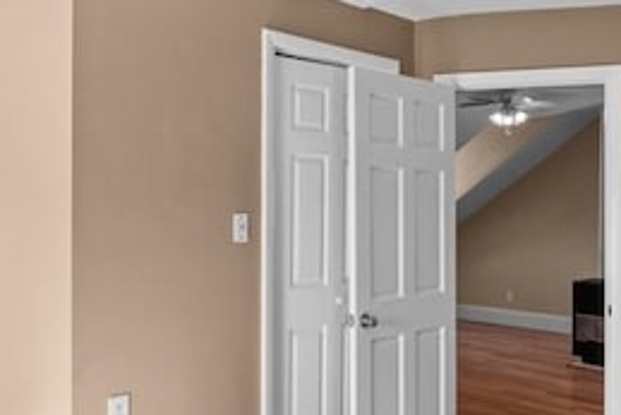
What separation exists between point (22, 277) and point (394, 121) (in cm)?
186

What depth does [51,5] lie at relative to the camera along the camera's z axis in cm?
277

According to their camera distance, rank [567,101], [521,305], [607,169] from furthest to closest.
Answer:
[521,305] → [567,101] → [607,169]

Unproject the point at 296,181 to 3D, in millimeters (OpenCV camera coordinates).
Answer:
(-75, -123, 3411)

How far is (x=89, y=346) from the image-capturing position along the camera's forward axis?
2657 mm

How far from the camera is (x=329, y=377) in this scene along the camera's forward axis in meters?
3.54

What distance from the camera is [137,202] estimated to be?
9.23 ft

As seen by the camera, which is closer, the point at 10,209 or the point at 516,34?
the point at 10,209

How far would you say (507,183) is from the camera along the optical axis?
29.3 feet

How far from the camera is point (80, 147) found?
2.65 meters

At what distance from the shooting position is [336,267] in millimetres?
3553

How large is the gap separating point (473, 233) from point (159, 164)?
22.9ft

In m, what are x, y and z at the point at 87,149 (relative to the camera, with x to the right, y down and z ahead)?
(-0.85, -0.22, 2.67)

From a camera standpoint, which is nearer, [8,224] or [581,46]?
[8,224]

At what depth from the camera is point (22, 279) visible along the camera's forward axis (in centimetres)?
298

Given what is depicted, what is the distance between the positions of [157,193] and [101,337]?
0.61 m

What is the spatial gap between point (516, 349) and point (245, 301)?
493 centimetres

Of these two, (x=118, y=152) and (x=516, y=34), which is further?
(x=516, y=34)

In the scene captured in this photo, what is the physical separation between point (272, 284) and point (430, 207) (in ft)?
3.20

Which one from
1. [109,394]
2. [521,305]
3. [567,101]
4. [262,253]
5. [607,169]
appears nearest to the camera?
[109,394]

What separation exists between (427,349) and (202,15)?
6.47ft

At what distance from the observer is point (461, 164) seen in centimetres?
862

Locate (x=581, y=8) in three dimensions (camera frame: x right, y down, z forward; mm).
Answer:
(1393, -1026, 3786)
